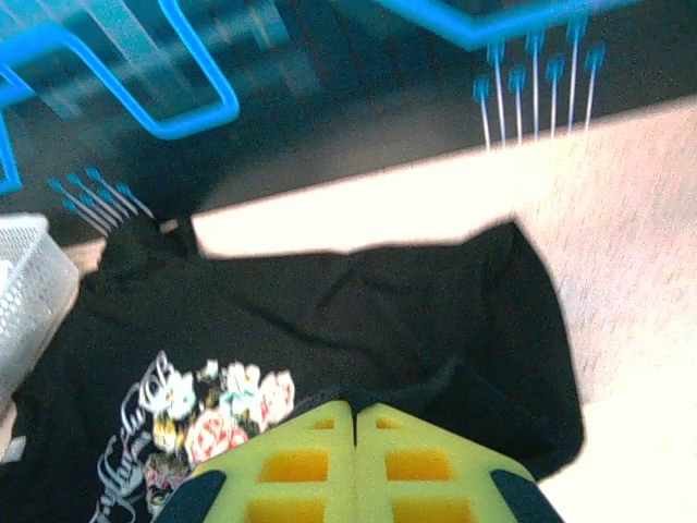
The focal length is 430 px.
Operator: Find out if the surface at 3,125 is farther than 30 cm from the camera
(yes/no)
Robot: Yes.
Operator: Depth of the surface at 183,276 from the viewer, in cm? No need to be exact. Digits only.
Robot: 59
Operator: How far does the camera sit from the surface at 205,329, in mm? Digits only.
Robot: 529
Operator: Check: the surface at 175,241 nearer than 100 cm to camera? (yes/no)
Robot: Yes.
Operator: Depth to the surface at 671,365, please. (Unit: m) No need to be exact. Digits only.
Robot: 0.34
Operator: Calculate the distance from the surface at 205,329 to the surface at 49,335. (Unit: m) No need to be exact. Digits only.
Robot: 0.29
